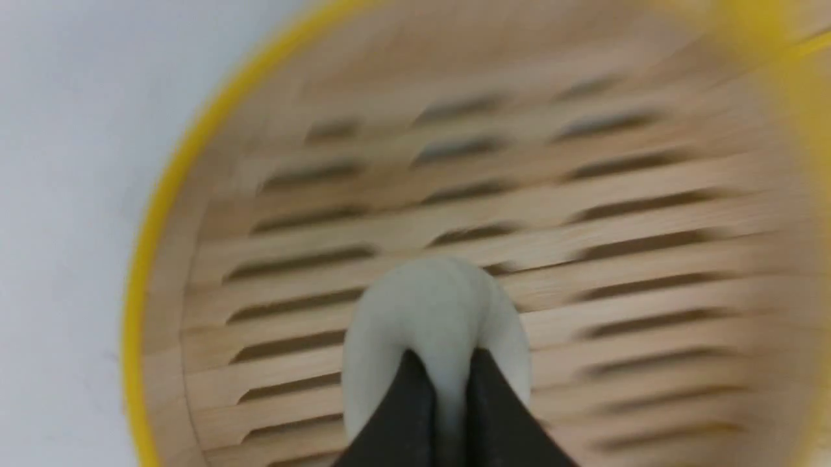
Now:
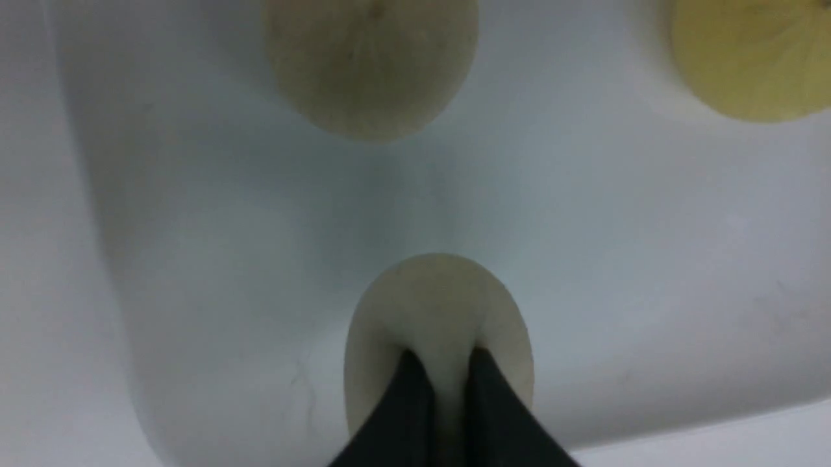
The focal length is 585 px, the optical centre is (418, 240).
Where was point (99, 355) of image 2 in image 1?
out of view
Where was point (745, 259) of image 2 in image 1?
out of view
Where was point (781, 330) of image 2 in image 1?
out of view
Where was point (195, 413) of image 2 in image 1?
out of view
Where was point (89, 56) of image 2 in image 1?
out of view
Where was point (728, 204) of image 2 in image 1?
out of view
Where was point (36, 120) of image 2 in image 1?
out of view
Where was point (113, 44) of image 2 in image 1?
out of view
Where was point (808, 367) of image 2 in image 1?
out of view
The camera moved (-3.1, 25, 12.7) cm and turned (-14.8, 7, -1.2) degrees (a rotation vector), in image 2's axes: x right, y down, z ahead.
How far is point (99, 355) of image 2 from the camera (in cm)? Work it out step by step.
Match in image 1: out of view, so can't triangulate
Estimated depth ≈ 17.3 cm
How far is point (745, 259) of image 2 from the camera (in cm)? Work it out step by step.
Match in image 1: out of view, so can't triangulate
Estimated depth ≈ 19.8 cm
